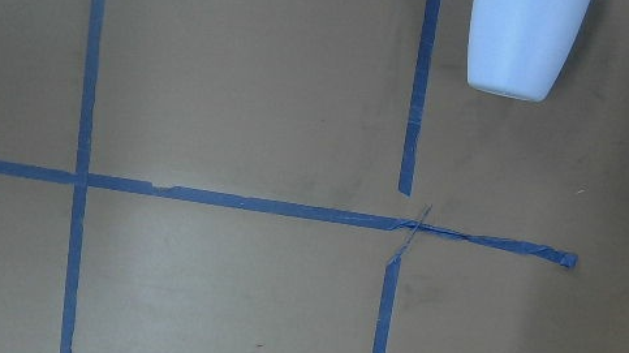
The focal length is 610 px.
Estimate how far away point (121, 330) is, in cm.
47.9
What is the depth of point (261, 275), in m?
0.468
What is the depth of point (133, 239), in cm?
46.8
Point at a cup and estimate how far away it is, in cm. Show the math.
Location: (528, 13)
Endpoints: (473, 4), (581, 24)
Span in pixels = √((581 - 473)² + (24 - 4)²) = 110 px
Real span ≈ 7.0 cm
Depth = focal length · real span / span in pixels = 610 · 7.0 / 110 = 38.8 cm
